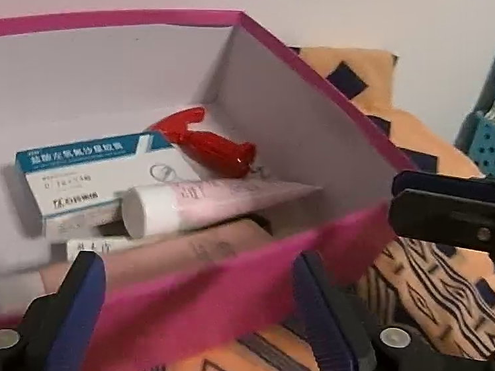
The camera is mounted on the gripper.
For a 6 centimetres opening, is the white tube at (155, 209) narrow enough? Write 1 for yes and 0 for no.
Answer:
1
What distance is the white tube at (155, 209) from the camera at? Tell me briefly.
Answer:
The depth of the white tube at (155, 209) is 9.1 inches.
